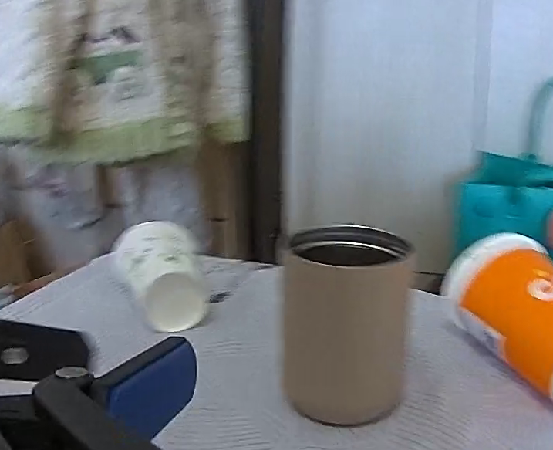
sensor-to-point column 111, row 392 distance (m): 0.10
depth order point column 391, row 203 vs point column 261, row 417 - farther: point column 391, row 203
camera depth of point column 429, row 285 (m): 1.05
